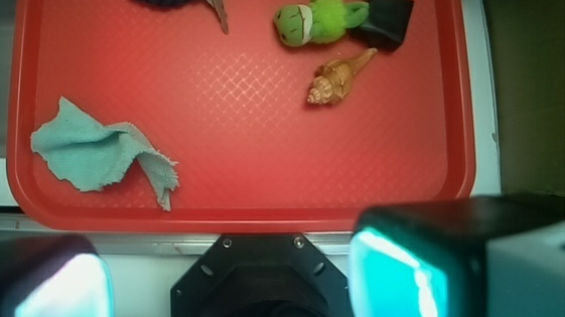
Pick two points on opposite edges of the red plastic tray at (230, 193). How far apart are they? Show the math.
Real size ≈ 41.1 cm
Opposite edges: (12, 67), (466, 67)
Size in the image = 466 - 12 = 454 px
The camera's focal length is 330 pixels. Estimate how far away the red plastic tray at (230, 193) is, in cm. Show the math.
Distance = focal length · real size / size in the image = 330 · 41.1 / 454 = 29.9 cm
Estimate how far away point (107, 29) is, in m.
0.301
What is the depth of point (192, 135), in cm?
29.5
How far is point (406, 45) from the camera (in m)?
0.306
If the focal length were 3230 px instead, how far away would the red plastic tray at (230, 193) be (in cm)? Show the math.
Distance = focal length · real size / size in the image = 3230 · 41.1 / 454 = 292.4 cm
